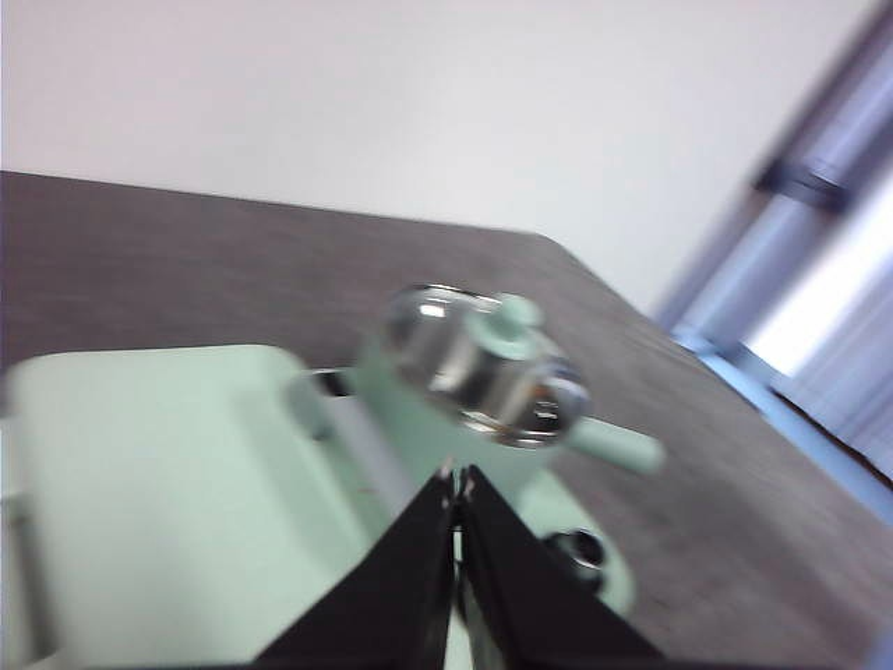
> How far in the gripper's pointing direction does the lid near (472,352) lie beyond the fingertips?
27.2 cm
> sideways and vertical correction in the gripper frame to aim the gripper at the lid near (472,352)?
right by 0.9 cm, then down by 8.1 cm
